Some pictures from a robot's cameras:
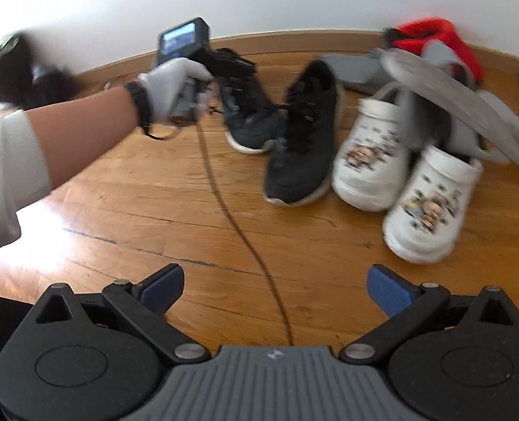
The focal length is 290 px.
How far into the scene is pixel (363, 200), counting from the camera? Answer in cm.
37.0 cm.
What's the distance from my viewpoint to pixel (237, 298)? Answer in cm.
40.6 cm.
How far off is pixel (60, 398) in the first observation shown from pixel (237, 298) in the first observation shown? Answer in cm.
38.0 cm.
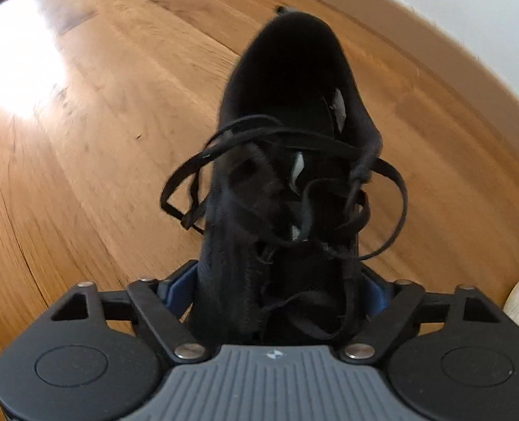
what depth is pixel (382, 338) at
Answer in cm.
6.2 cm.
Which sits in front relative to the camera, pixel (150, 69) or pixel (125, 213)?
Pixel (125, 213).
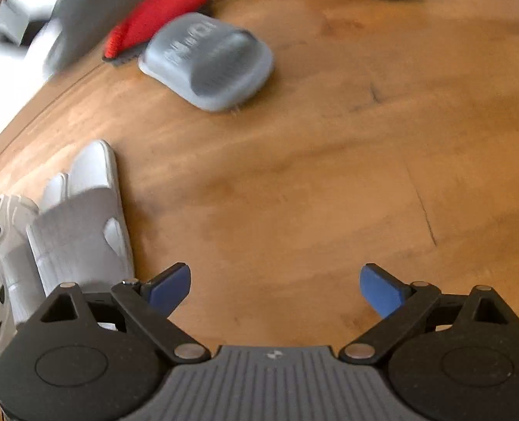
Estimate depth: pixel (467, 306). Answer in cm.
6.9 cm.
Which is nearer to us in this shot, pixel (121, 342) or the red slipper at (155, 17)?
Pixel (121, 342).
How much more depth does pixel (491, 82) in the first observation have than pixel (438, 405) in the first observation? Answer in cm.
43.0 cm.
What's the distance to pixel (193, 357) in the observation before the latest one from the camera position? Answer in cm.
5.8 cm.
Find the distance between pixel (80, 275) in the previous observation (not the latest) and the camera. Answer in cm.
14.8 cm.
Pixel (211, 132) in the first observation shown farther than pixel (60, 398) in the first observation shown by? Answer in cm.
54.4 cm.
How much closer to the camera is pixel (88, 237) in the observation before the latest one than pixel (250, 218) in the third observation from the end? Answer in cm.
30.3 cm.
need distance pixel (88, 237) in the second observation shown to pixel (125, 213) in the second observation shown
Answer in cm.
3.0 cm.
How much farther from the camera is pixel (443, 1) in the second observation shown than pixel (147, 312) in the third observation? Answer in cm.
9.3 cm.
